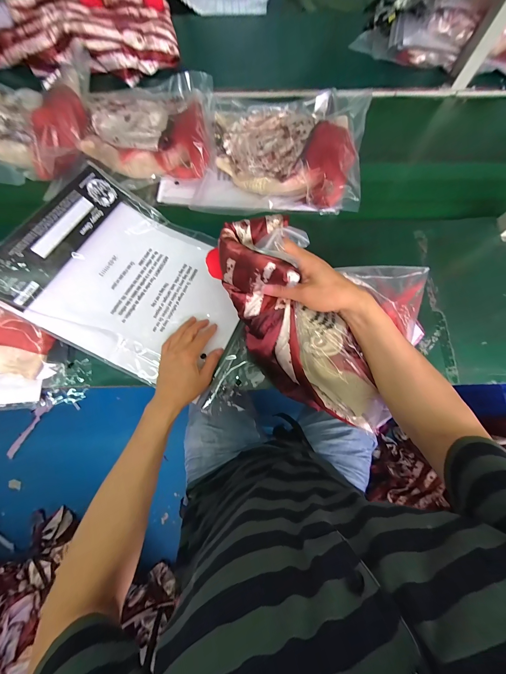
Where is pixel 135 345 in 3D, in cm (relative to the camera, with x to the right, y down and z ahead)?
(-21.4, 1.6, 46.7)

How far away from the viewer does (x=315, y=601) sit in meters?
0.17

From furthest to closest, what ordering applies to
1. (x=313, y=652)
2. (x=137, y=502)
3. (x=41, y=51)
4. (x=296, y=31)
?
1. (x=296, y=31)
2. (x=41, y=51)
3. (x=137, y=502)
4. (x=313, y=652)

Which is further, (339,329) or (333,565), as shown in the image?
(339,329)

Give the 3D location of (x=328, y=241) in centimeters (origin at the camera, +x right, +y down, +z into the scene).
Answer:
(17.3, -22.1, 59.0)

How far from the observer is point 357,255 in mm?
564

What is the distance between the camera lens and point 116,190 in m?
0.50

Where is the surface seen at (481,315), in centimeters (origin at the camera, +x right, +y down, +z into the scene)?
(46.3, -4.4, 51.9)

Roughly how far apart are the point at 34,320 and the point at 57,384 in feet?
0.38

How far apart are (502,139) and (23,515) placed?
2.23 metres

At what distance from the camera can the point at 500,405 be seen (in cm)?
83.0

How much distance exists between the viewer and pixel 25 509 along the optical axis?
1.05 m

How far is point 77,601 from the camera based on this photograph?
25.9 centimetres

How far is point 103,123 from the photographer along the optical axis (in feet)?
1.79

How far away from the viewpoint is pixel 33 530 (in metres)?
1.02

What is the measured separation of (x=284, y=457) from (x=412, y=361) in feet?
0.80

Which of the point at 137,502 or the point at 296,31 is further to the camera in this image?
the point at 296,31

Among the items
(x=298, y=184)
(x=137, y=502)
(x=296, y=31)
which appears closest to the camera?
(x=137, y=502)

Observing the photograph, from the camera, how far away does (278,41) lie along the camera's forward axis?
0.89 metres

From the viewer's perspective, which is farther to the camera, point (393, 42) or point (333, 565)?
point (393, 42)

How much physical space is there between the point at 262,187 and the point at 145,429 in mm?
504

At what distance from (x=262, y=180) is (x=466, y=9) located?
63.9cm

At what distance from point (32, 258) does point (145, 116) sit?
0.37m
